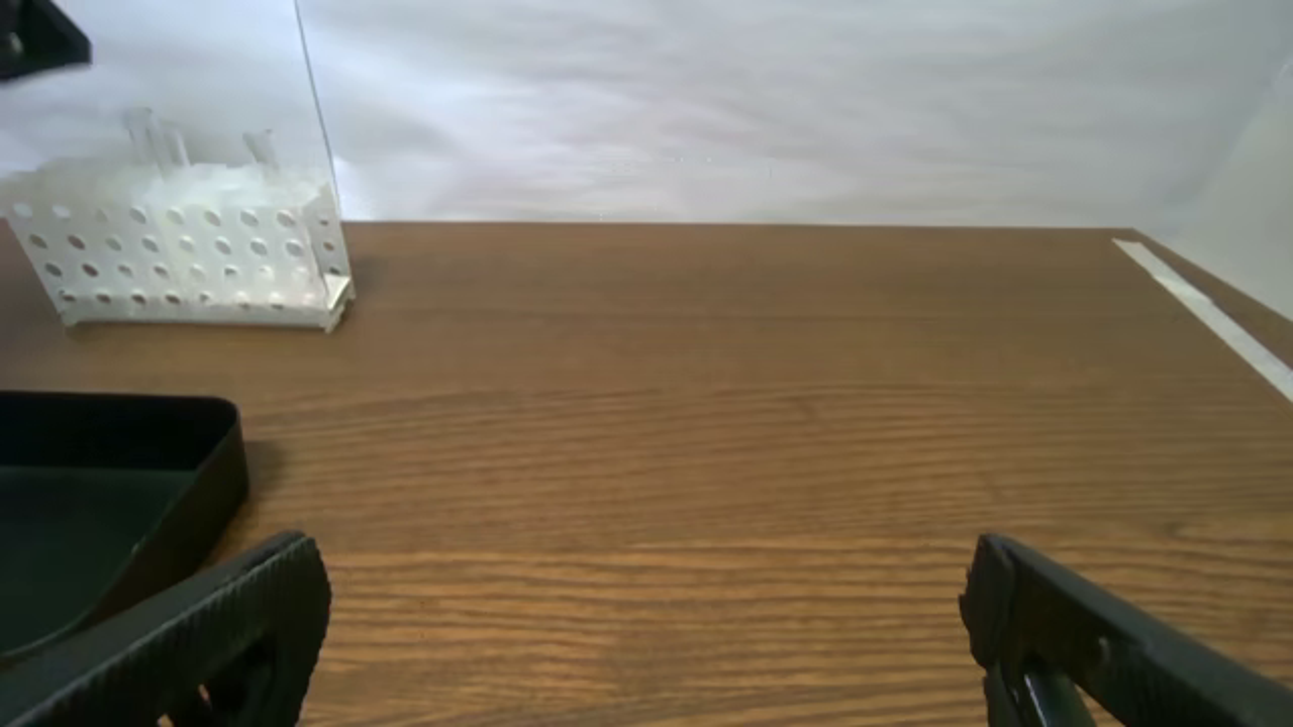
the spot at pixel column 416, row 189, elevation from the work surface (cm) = 3.0
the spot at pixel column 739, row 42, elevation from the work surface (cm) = 15.8
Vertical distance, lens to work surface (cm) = 24.6
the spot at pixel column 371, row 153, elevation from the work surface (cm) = 6.1
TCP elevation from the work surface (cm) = 16.6
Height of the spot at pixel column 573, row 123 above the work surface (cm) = 9.0
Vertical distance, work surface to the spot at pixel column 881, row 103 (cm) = 11.5
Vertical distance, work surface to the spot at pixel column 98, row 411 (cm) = 3.4
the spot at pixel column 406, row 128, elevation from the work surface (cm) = 8.3
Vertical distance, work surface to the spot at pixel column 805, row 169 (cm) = 5.5
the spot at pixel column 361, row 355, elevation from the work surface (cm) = 0.0
